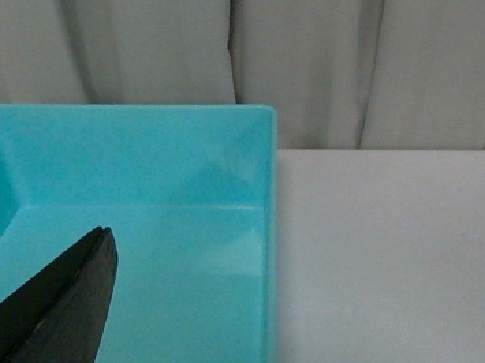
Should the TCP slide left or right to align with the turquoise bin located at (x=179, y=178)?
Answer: Left.
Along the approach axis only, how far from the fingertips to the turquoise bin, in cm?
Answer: ~30.6 centimeters.
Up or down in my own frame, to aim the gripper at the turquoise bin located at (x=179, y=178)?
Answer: Down.
